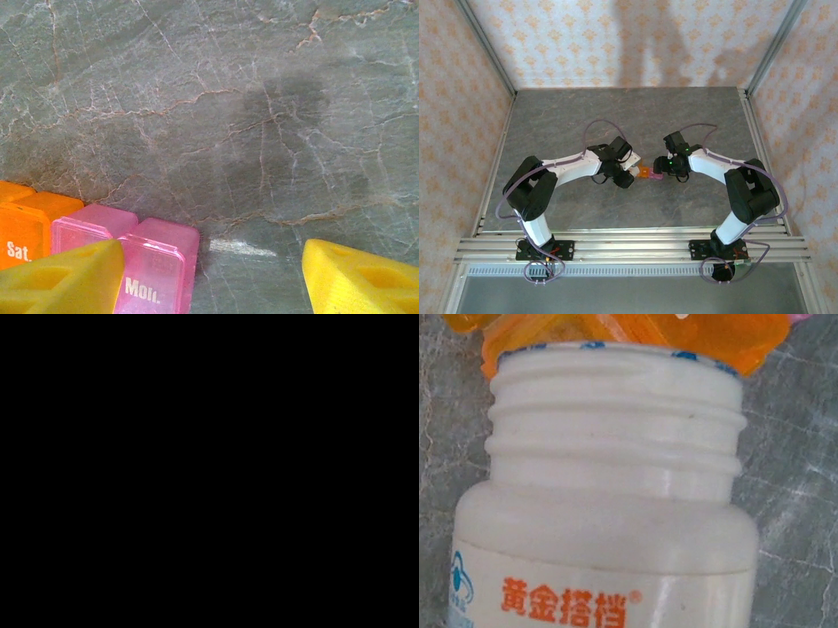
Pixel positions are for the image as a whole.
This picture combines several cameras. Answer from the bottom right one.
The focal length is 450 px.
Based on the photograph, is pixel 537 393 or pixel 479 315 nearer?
pixel 537 393

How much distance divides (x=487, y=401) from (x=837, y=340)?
0.311 ft

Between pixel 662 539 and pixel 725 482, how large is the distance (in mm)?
15

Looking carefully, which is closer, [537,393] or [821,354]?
[537,393]

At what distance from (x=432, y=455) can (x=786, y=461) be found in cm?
9.3

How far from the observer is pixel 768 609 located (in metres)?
0.13

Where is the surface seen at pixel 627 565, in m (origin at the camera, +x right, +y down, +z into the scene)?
(0.000, 0.011, 0.051)

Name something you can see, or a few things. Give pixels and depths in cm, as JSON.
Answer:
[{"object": "uncapped white plastic bottle", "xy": [606, 585], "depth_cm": 5.0}]

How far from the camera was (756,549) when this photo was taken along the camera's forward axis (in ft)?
0.21

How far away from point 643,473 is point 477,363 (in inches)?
2.81

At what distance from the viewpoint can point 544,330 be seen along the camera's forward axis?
97 millimetres

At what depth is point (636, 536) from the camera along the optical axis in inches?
2.04

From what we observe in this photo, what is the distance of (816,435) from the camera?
0.13 metres

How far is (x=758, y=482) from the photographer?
12.7 cm

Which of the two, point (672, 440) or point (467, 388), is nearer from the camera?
point (672, 440)

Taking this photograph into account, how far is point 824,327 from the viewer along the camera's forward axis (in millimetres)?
131

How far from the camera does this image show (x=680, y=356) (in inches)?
2.27

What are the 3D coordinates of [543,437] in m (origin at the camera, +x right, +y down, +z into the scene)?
(-0.011, -0.004, 0.056)
